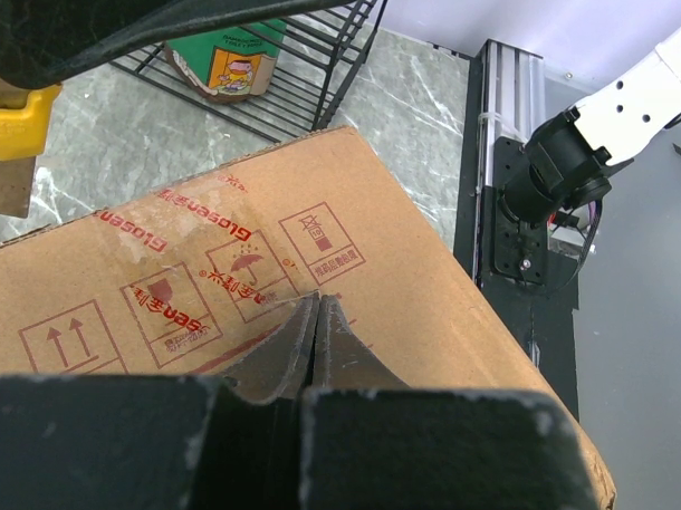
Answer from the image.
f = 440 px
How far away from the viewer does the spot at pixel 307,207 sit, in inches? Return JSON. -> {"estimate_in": 6.7}
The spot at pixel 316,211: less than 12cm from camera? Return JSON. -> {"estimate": false}
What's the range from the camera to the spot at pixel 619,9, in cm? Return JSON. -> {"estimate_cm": 58.4}
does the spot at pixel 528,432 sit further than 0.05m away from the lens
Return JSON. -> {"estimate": false}
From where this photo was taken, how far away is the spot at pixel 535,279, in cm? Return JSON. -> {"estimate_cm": 49.0}
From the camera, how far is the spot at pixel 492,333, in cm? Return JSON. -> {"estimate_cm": 16.5}
